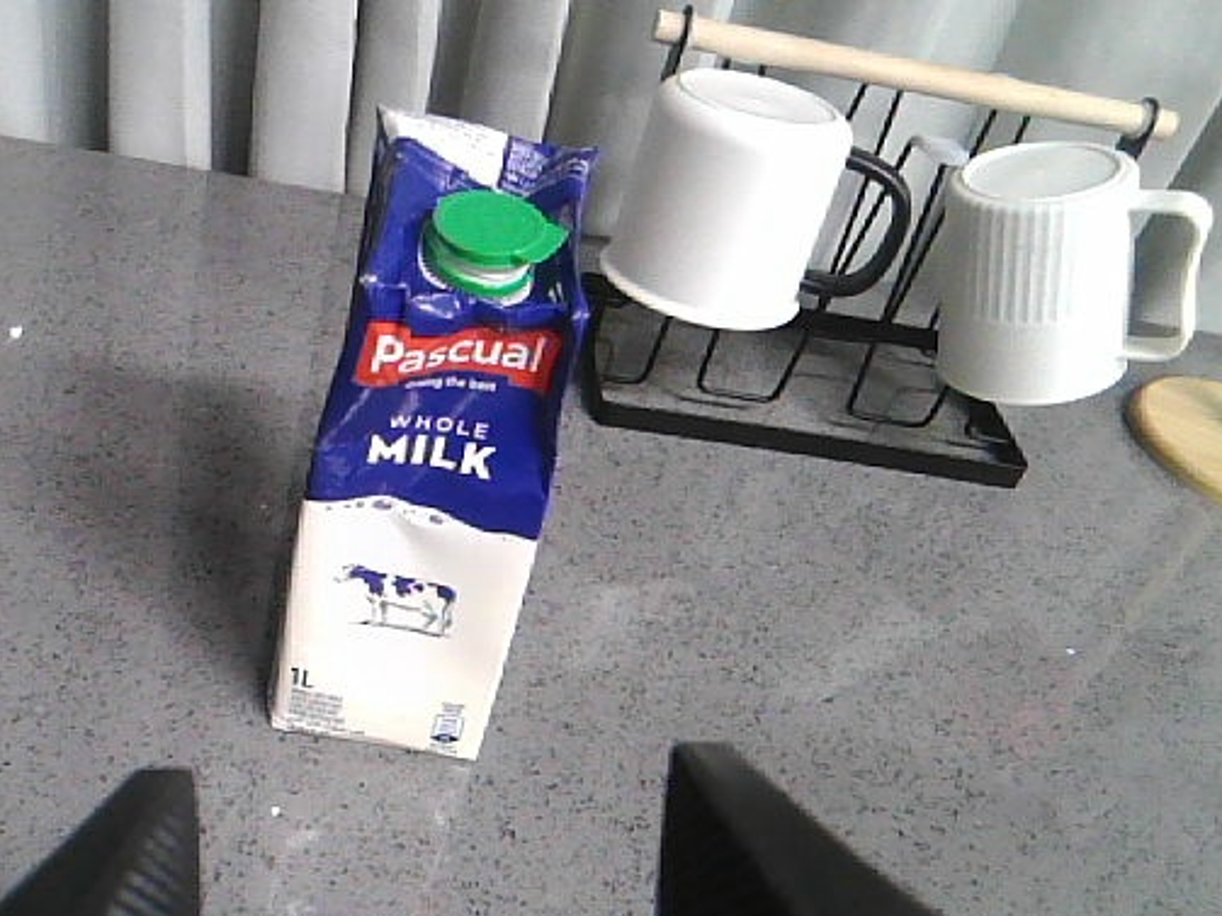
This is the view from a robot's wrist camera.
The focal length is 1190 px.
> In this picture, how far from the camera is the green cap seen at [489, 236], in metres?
0.309m
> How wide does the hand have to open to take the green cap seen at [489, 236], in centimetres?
3.2cm
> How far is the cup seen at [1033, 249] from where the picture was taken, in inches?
20.6in
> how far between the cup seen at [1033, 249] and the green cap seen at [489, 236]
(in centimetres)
32.6cm
